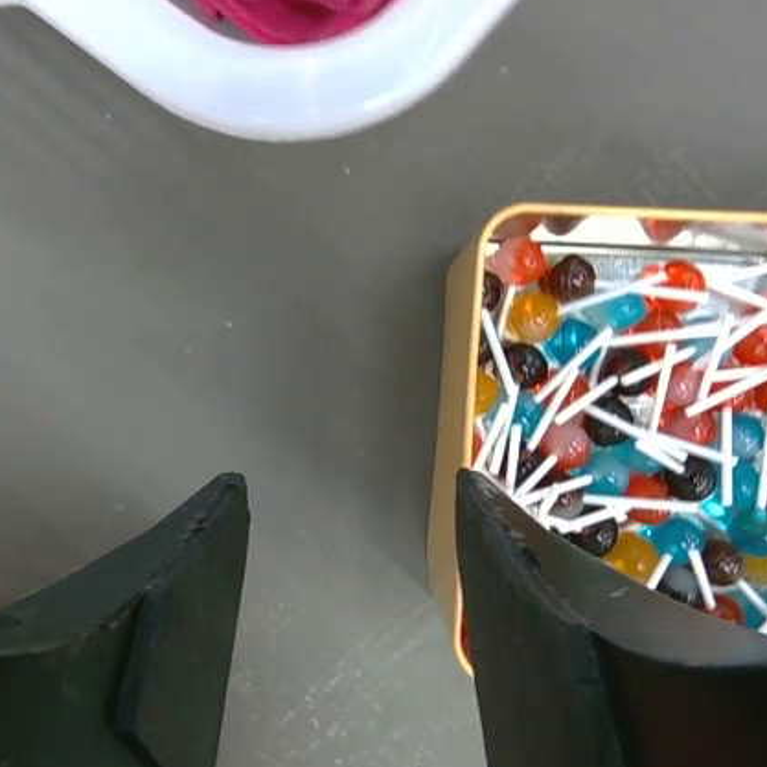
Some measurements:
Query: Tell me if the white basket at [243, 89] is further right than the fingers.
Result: no
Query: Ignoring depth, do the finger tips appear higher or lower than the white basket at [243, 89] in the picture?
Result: In the picture, the finger tips appear lower than the white basket at [243, 89].
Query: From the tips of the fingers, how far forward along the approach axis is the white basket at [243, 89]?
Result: Roughly 27 mm ahead of the tips.
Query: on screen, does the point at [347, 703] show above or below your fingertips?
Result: The point at [347, 703] appears below the fingertips in the frame.
